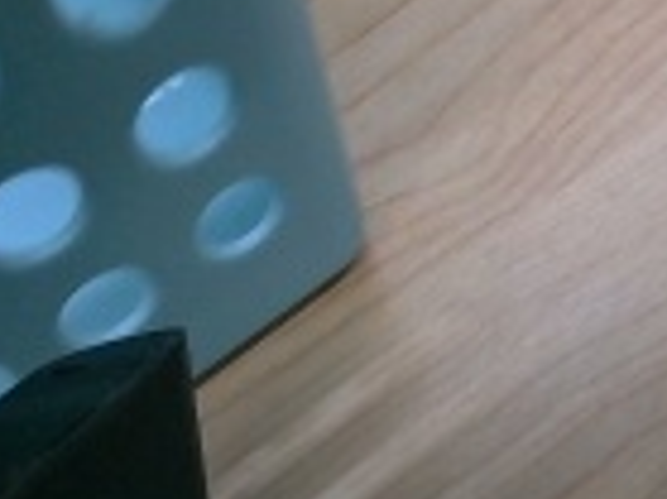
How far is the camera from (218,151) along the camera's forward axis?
108mm

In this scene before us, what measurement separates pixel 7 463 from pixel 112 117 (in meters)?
0.036

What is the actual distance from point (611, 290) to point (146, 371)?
57 mm

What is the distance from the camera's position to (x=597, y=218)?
0.416ft

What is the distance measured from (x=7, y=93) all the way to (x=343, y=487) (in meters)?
0.052

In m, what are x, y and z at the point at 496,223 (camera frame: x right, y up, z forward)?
(0.020, 0.003, 0.130)

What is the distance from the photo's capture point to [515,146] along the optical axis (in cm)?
13.6

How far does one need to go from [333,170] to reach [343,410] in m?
0.027

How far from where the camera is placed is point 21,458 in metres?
0.075

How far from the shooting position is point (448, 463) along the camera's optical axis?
114 mm

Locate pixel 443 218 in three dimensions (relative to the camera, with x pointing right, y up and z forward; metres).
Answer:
(0.014, 0.004, 0.132)

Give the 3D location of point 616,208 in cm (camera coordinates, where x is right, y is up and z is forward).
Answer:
(3.5, 0.5, 12.7)

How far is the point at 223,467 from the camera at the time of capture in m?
0.121

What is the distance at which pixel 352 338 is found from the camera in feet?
0.413

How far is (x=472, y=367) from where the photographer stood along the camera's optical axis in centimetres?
12.0

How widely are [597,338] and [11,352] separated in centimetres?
6.1

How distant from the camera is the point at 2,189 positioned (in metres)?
0.098

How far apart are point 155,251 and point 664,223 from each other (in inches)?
2.31
